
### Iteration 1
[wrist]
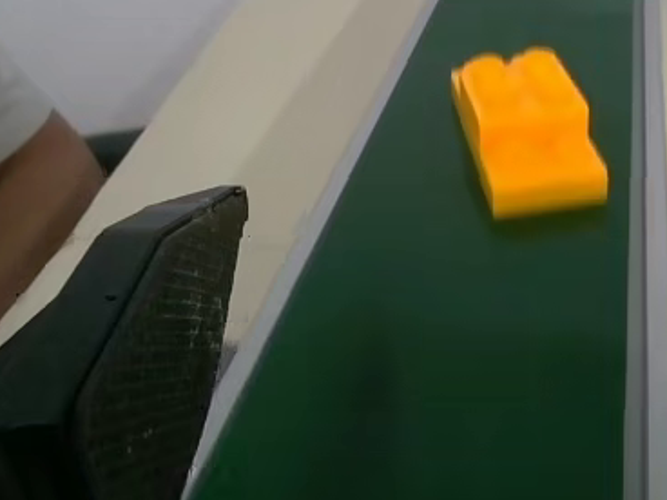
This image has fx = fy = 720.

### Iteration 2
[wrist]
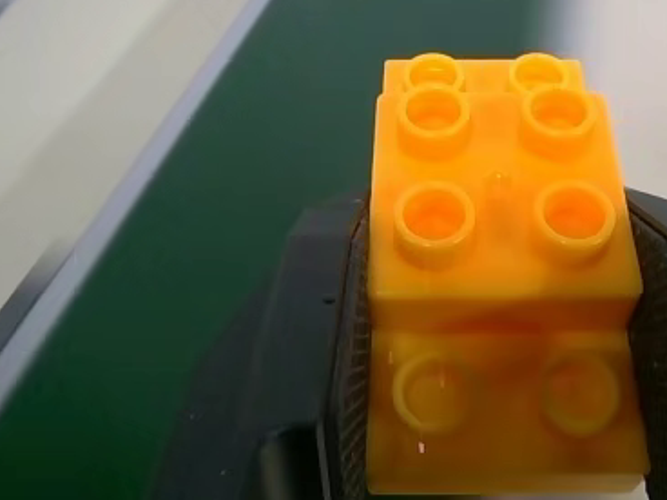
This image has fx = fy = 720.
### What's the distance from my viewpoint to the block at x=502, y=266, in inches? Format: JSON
{"value_in": 3.2}

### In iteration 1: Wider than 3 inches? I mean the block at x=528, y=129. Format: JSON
{"value": false}

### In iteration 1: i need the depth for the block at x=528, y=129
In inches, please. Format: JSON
{"value_in": 7.2}

